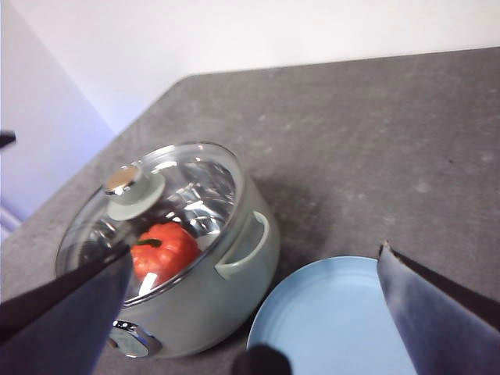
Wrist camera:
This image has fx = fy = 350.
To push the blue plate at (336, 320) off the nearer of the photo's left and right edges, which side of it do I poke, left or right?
Left
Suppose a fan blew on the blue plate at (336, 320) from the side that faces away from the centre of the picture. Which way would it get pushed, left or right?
Left
